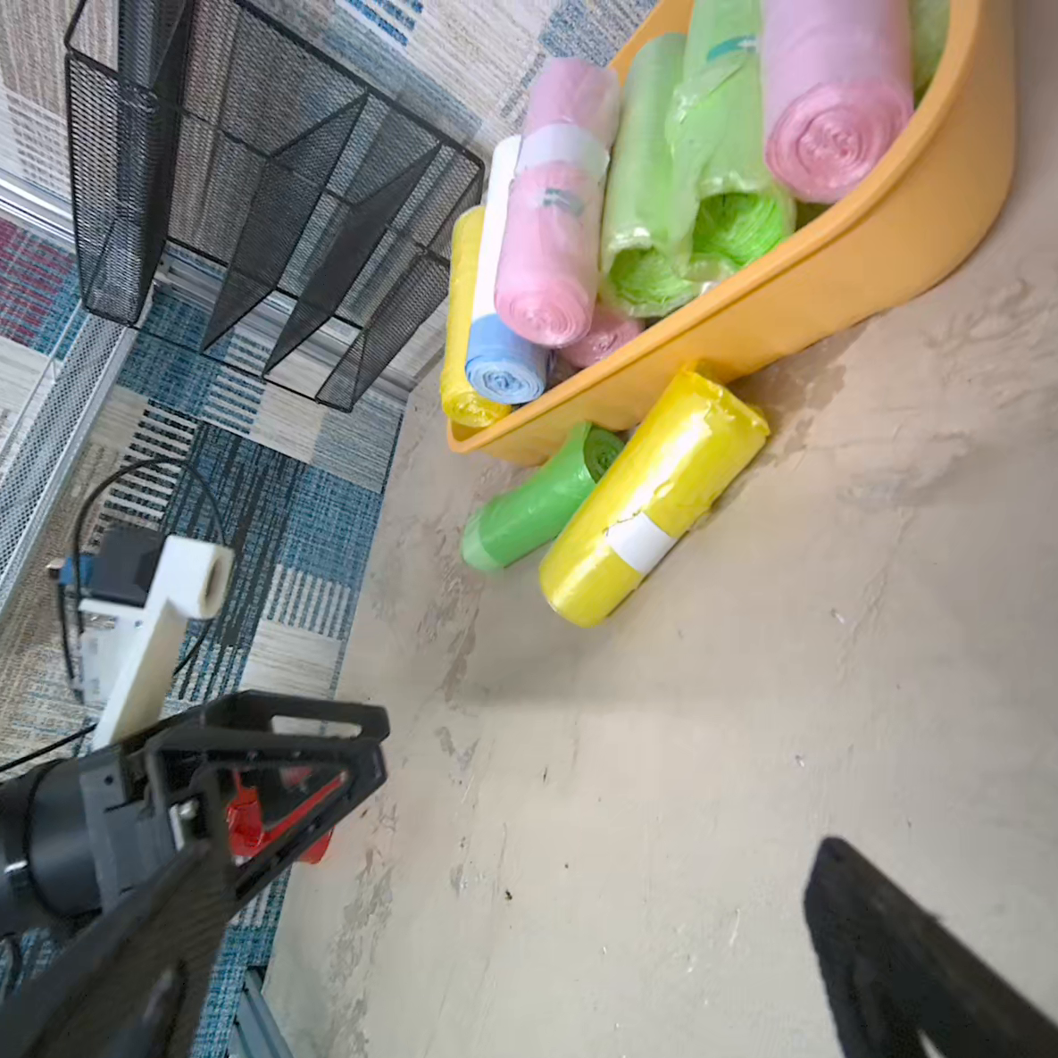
Prompt: Let's figure out how wide the pink roll @ (548,262) is.
1) 10 mm 2) 5 mm 3) 45 mm 4) 22 mm
Response: 3

Prompt: How much length does the pink roll @ (548,262) have?
1) 239 mm 2) 140 mm
Response: 2

Prompt: In the real world, how long is the yellow roll @ (703,433)?
1) 533 mm 2) 269 mm 3) 1054 mm 4) 136 mm
Response: 4

Prompt: Can you estimate how wide the yellow roll @ (703,433) actually is?
1) 48 mm 2) 67 mm
Response: 1

Prompt: The pink roll @ (548,262) from the yellow roll @ (703,433), distance?
1) 501 mm 2) 229 mm 3) 48 mm 4) 105 mm
Response: 4

Prompt: What distance separates the green roll @ (518,522) from the camera?
1) 126 mm 2) 408 mm 3) 70 mm 4) 226 mm
Response: 2

